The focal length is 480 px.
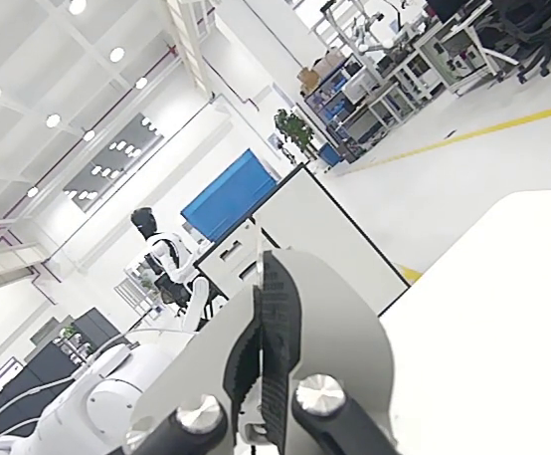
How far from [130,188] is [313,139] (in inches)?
98.67

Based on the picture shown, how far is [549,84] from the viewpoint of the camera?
3622 millimetres

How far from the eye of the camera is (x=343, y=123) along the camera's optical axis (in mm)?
6382

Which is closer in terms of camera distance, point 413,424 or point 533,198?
point 413,424

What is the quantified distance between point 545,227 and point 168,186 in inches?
233.21

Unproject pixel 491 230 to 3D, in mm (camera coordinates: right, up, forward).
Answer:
(289, -3, 655)

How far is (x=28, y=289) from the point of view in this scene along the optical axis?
18.452 feet

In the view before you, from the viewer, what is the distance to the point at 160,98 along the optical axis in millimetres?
6491

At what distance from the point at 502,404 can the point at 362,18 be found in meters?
6.933

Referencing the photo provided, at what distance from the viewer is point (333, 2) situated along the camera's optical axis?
22.007 ft

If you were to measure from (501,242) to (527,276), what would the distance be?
4.02 inches

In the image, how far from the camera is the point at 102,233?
5925 millimetres

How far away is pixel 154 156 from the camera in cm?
624.8

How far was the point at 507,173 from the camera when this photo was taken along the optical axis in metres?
2.862

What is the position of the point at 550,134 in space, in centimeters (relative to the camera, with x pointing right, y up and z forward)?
(156.2, 52.5, 285.2)

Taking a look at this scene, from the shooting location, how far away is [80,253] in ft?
19.125

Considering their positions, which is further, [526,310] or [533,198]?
[533,198]

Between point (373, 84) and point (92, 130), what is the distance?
370.2 cm

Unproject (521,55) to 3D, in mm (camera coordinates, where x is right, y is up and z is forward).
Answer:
(2223, 1547, 4578)

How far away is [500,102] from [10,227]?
5759 millimetres
